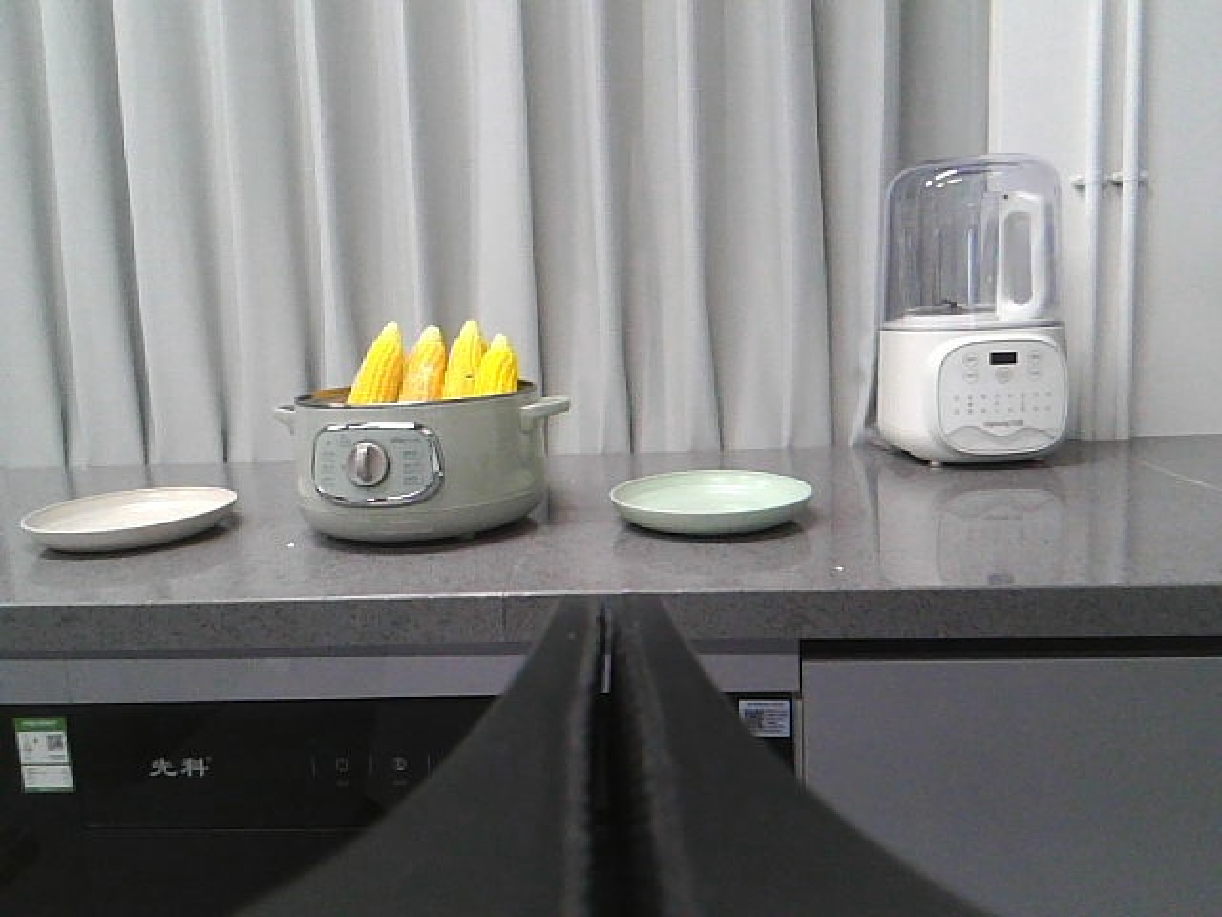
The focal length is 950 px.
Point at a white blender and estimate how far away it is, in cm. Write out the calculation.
Position in the image: (974, 377)
Edge pixels: (972, 157), (972, 461)
Apparent size = 461 - 157 = 304 px
True size ≈ 35.7 cm
Depth = focal length · true size / apparent size = 950 · 35.7 / 304 = 111.6 cm
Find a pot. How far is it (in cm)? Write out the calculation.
Position in the image: (409, 469)
Edge pixels: (297, 468), (543, 458)
Apparent size = √((543 - 297)² + (468 - 458)²) = 246 px
True size ≈ 22.8 cm
Depth = focal length · true size / apparent size = 950 · 22.8 / 246 = 88.0 cm
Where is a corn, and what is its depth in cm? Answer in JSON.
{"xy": [379, 373], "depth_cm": 99.3}
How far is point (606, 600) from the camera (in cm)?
69.8
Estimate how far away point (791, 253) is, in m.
1.298
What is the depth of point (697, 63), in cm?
127.0
